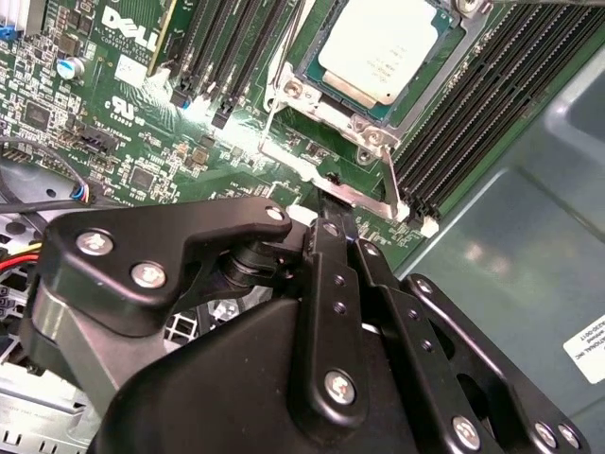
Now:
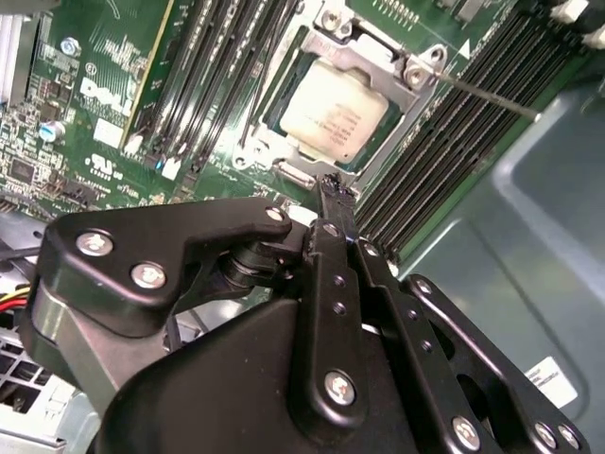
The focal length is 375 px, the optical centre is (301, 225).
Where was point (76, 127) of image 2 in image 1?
[96, 64]
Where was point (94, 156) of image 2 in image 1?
[114, 99]
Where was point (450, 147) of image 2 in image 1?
[499, 86]
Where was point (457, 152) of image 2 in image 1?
[507, 92]
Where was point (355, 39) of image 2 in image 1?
out of view
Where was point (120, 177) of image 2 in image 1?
[142, 123]
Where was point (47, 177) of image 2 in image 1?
[64, 123]
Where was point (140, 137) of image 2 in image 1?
[167, 70]
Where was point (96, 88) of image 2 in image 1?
[119, 18]
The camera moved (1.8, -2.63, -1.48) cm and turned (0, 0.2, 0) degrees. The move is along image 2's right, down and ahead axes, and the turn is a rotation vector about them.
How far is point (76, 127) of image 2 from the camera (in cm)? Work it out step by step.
Same point in image 1: (96, 64)
Lens distortion: small
With the camera's turn undone = (96, 64) rotated by (0, -0.2, 0) degrees = (94, 64)
Shift in y = 64 − 127 = -63 px
Pixels from centre = 64 − 225 = -161 px
Depth = (focal length × move down − pixels from centre × move ahead) ÷ shift = (375 × (-2.63) − (-161) × (-1.48)) ÷ (-63) = (-986.25 − 238.28) ÷ (-63) = -1224.53 ÷ (-63) = 19.4 cm
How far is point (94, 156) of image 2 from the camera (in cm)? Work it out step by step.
Same point in image 1: (114, 99)
Lens distortion: small
With the camera's turn undone = (114, 99) rotated by (0, -0.2, 0) degrees = (112, 99)
Shift in y = 99 − 156 = -57 px
Pixels from centre = 99 − 225 = -126 px
Depth = (focal length × move down − pixels from centre × move ahead) ÷ shift = (375 × (-2.63) − (-126) × (-1.48)) ÷ (-57) = (-986.25 − 186.48) ÷ (-57) = -1172.73 ÷ (-57) = 20.6 cm
